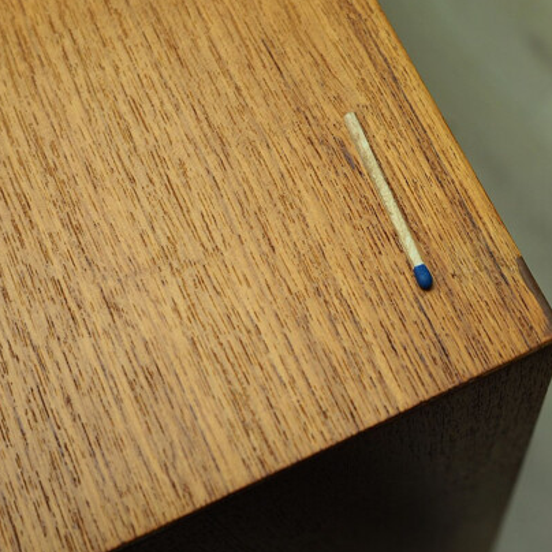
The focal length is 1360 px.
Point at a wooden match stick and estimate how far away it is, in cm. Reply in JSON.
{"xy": [388, 201], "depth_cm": 27.4}
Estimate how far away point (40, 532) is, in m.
0.24
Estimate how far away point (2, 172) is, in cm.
27.2
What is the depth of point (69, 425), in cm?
25.3
